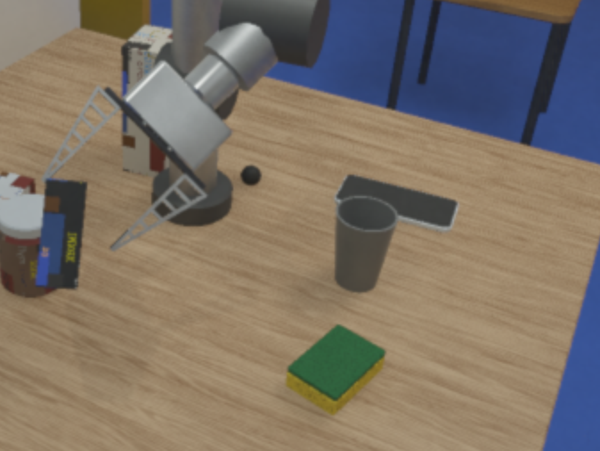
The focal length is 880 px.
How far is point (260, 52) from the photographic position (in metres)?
0.834

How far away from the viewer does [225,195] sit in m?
1.140

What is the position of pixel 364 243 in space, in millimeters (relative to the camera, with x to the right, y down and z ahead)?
(70, 19, 1011)

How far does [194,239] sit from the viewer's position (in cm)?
111.3

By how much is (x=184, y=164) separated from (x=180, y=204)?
0.914ft

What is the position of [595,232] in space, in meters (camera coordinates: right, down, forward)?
(0.382, 0.007, 1.220)

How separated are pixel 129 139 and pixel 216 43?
1.309ft

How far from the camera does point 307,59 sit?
84.1 centimetres

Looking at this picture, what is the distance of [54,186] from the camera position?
733 mm

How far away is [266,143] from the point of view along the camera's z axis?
1328mm

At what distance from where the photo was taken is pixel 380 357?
37.02 inches

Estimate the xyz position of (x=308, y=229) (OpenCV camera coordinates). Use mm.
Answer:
(10, 4, 1159)

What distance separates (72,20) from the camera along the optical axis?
1.597 m

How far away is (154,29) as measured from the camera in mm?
1168
